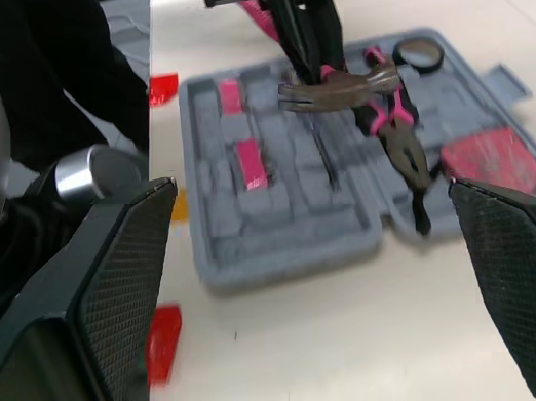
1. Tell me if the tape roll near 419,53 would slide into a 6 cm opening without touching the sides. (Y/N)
Y
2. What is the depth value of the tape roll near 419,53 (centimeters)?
I'd estimate 35.8 cm.
